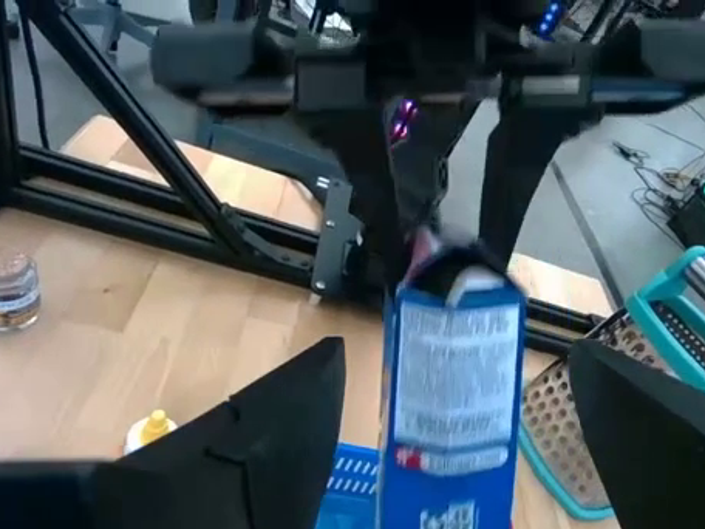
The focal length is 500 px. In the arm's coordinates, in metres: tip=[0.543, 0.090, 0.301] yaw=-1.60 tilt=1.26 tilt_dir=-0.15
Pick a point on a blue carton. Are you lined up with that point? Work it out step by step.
Blue carton: pixel (455, 311)
Where the gripper would land if lowered vertically: (368, 499)
Offset right in the image ~ 0.004 m
Offset up in the image ~ 0.028 m
Image right, in the arm's axes = (cos(yaw), sin(yaw)) = (cos(-1.60), sin(-1.60)) = (-0.029, -1.000)
Image up, in the arm's axes = (-sin(yaw), cos(yaw)) = (1.000, -0.029)
Move = offset right * image right + offset up * image up = 0.004 * (-0.029, -1.000) + 0.028 * (1.000, -0.029) = (0.028, -0.005) m
Target = tip + move = (0.543, 0.090) + (0.028, -0.005) = (0.571, 0.085) m
Length of the move = sqrt(0.028**2 + (-0.005)**2) = 0.028 m
Lined up (within 0.02 m)? 0.028 >= 0.02, so no
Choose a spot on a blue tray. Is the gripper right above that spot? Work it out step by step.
Blue tray: pixel (345, 523)
Where the gripper would land if lowered vertically: (368, 499)
Offset right in the image ~ 0.054 m (measured in the arm's xy plane; from this camera angle, the point appears left of the landing spot)
Offset up in the image ~ 0.103 m (measured in the arm's xy plane; from this camera angle, the point appears below the landing spot)
Image right, in the arm's axes = (cos(yaw), sin(yaw)) = (cos(-1.60), sin(-1.60)) = (-0.029, -1.000)
Image up, in the arm's axes = (-sin(yaw), cos(yaw)) = (1.000, -0.029)
Move = offset right * image right + offset up * image up = 0.054 * (-0.029, -1.000) + 0.103 * (1.000, -0.029) = (0.101, -0.057) m
Target = tip + move = (0.543, 0.090) + (0.101, -0.057) = (0.644, 0.033) m
Length of the move = sqrt(0.101**2 + (-0.057)**2) = 0.116 m
Lined up (within 0.02 m)? 0.116 >= 0.02, so no
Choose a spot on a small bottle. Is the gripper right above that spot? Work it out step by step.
Small bottle: pixel (149, 424)
Where the gripper would land if lowered vertically: (368, 499)
Offset right in the image ~ -0.090 m
Offset up in the image ~ 0.085 m
Image right, in the arm's axes = (cos(yaw), sin(yaw)) = (cos(-1.60), sin(-1.60)) = (-0.029, -1.000)
Image up, in the arm's axes = (-sin(yaw), cos(yaw)) = (1.000, -0.029)
Move = offset right * image right + offset up * image up = -0.090 * (-0.029, -1.000) + 0.085 * (1.000, -0.029) = (0.088, 0.088) m
Target = tip + move = (0.543, 0.090) + (0.088, 0.088) = (0.631, 0.178) m
Length of the move = sqrt(0.088**2 + 0.088**2) = 0.124 m
Lined up (within 0.02 m)? 0.124 >= 0.02, so no
